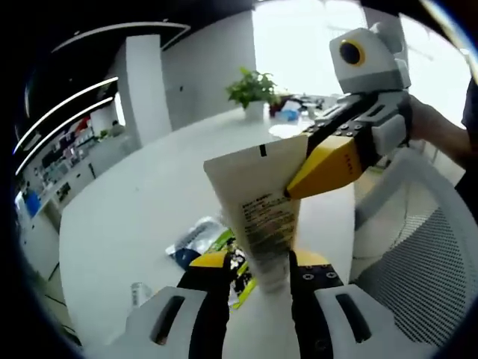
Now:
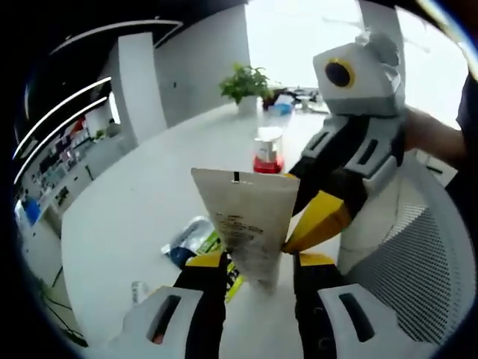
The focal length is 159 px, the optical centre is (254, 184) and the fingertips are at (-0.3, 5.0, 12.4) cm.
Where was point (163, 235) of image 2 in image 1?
[166, 235]
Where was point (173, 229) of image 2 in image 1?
[178, 229]
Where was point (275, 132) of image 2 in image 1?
[286, 130]
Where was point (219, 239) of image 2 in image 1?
[230, 240]
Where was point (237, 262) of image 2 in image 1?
[249, 262]
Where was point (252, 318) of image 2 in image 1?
[263, 323]
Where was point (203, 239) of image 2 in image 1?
[212, 241]
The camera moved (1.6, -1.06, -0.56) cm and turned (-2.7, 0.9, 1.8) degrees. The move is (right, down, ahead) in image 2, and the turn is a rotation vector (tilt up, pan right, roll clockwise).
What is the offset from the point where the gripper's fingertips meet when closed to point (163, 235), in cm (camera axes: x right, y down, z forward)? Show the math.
Match in image 1: (166, 235)
Lens distortion: too large to triangulate
Estimated depth ≈ 27.3 cm
Right of the camera ≈ -18.6 cm
Down from the camera ≈ 10.4 cm
Offset = (right, down, depth) - fingertips = (-18.6, 10.4, 27.3) - (-0.3, 5.0, 12.4) = (-18.3, 5.4, 14.9) cm
Is that point where the fingertips would close? no
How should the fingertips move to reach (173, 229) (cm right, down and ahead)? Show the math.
Match in image 1: (178, 229)
Lens distortion: too large to triangulate
Estimated depth ≈ 28.5 cm
Right of the camera ≈ -16.5 cm
Down from the camera ≈ 9.2 cm
Offset = (right, down, depth) - fingertips = (-16.5, 9.2, 28.5) - (-0.3, 5.0, 12.4) = (-16.2, 4.2, 16.1) cm
Is that point where the fingertips would close? no
